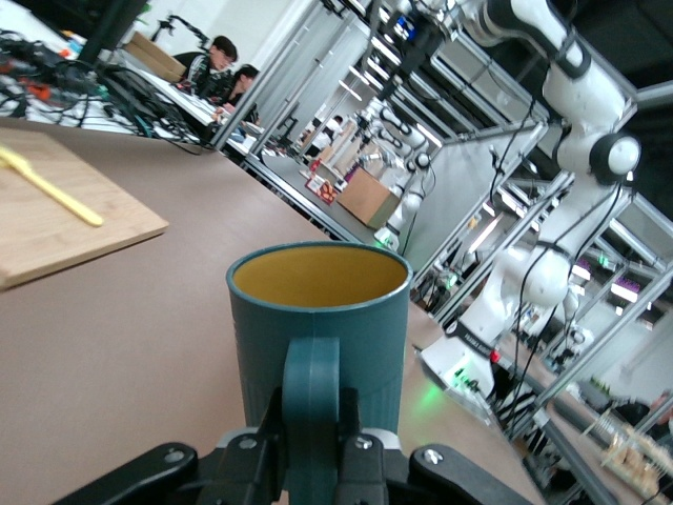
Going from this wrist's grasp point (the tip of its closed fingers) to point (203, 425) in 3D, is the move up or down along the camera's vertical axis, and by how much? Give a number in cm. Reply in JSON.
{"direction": "down", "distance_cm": 9.6}

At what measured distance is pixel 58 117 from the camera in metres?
0.774

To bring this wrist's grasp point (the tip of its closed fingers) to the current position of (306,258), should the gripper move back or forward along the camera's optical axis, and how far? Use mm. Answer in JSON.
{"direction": "forward", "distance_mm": 34}

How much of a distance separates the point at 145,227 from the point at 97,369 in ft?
0.985

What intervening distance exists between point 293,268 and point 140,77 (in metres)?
1.523

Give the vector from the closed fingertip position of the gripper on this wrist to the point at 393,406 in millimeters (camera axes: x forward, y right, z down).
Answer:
(10, 33, 2)

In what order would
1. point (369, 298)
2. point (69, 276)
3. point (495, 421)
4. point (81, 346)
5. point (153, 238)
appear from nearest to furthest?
point (369, 298) → point (81, 346) → point (69, 276) → point (153, 238) → point (495, 421)

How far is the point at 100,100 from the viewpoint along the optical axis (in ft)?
3.338

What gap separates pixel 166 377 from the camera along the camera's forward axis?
1.315 feet

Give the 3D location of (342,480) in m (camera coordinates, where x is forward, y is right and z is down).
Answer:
(0.095, 0.001, 0.052)

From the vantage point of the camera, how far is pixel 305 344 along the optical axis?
0.141 metres

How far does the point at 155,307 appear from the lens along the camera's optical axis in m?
0.485

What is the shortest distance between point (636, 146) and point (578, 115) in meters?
0.135

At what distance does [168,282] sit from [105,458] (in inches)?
11.49

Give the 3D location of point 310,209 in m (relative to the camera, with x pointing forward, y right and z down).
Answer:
(2.227, -0.158, -0.257)

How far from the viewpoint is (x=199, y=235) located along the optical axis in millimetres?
766

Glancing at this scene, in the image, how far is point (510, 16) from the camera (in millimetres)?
752

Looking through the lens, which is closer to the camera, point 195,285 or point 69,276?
point 69,276

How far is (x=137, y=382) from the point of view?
0.370 metres

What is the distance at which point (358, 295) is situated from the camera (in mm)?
204

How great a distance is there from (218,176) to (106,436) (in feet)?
3.545

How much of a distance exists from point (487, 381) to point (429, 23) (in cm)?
83.3

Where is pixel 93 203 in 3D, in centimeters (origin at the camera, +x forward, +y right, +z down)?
(55.6, -33.9, -7.4)

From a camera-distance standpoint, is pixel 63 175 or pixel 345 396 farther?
pixel 63 175

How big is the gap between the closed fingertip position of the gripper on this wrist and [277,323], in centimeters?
4.5

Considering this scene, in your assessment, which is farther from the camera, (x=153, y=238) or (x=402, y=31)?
(x=402, y=31)

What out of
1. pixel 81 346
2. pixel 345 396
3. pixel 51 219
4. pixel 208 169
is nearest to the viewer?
pixel 345 396
